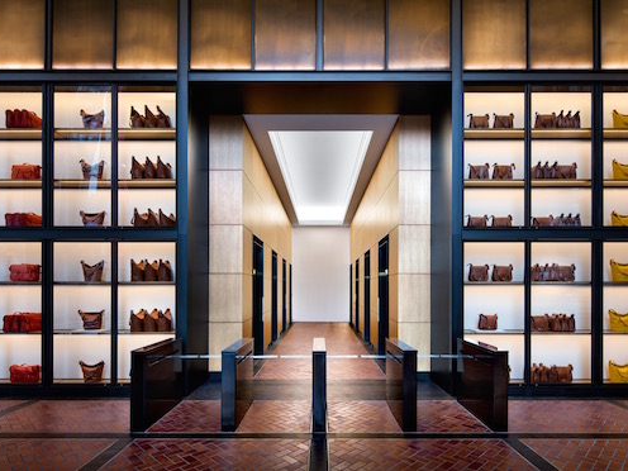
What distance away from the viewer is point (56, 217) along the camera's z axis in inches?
265

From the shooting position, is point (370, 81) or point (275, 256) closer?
point (370, 81)

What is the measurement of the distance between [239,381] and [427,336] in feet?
12.1

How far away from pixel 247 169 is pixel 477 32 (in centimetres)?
432

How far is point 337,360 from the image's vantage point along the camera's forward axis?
30.7 feet

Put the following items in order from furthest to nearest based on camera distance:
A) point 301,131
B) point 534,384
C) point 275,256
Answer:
point 275,256 > point 301,131 > point 534,384

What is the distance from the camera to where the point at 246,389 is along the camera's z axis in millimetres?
5734

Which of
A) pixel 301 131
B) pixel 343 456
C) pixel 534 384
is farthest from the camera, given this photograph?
pixel 301 131

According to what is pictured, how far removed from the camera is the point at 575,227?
21.6ft

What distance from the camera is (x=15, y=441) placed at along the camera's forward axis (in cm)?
473

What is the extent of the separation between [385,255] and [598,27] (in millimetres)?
5491

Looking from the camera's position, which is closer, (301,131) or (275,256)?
(301,131)

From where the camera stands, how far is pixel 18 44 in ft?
22.3

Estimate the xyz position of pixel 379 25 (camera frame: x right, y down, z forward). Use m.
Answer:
(0.93, -2.97, 6.78)

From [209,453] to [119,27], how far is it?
227 inches

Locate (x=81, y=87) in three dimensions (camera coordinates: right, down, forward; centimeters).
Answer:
(-329, -209, 681)

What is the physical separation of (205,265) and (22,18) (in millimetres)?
4358

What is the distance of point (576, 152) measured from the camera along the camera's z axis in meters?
6.79

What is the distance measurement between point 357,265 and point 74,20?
11.7 m

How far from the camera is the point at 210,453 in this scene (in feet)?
14.5

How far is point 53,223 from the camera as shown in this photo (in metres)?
6.72

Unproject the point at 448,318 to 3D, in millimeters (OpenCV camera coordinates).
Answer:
(1909, 1175, 6745)
